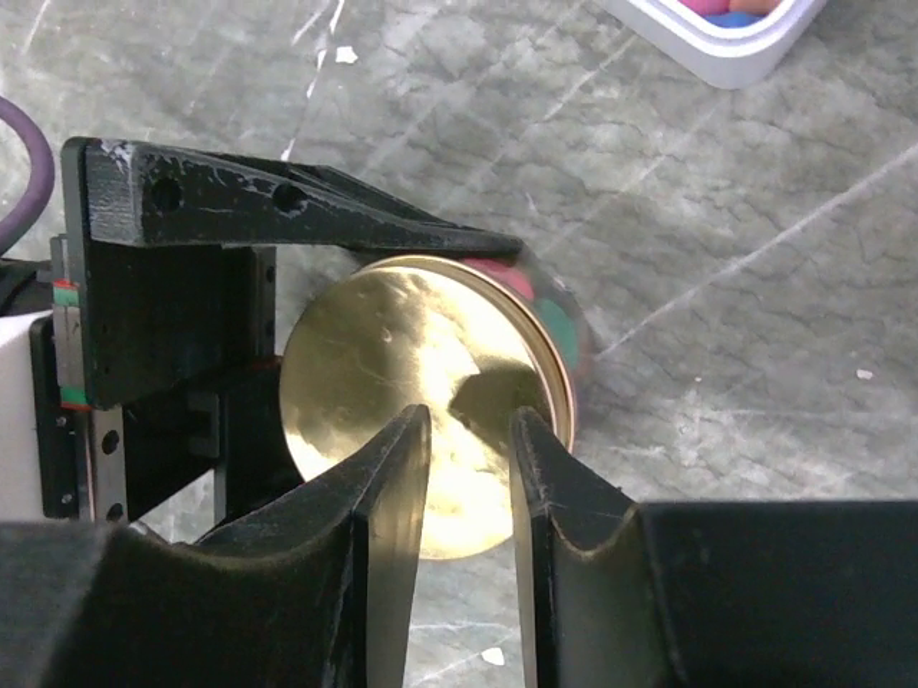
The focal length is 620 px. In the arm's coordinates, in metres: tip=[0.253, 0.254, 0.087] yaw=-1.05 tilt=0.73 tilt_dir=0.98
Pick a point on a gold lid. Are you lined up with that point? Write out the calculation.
Gold lid: pixel (416, 336)
Going straight down, the gripper lands at: (481, 409)
Offset right in the picture ≈ -0.018 m
Offset up in the picture ≈ 0.017 m
Picture right, in the arm's axes = (cos(yaw), sin(yaw)) = (cos(-1.05), sin(-1.05)) = (0.498, -0.867)
Picture up, in the arm's axes = (-sin(yaw), cos(yaw)) = (0.867, 0.498)
Move = offset right × picture right + offset up × picture up = -0.018 × (0.498, -0.867) + 0.017 × (0.867, 0.498) = (0.006, 0.024) m
New position = tip + move = (0.253, 0.254) + (0.006, 0.024) = (0.259, 0.278) m
Length of the move = √(0.006² + 0.024²) = 0.025 m
Lined up (within 0.02 m)? 0.025 ≥ 0.02, so no
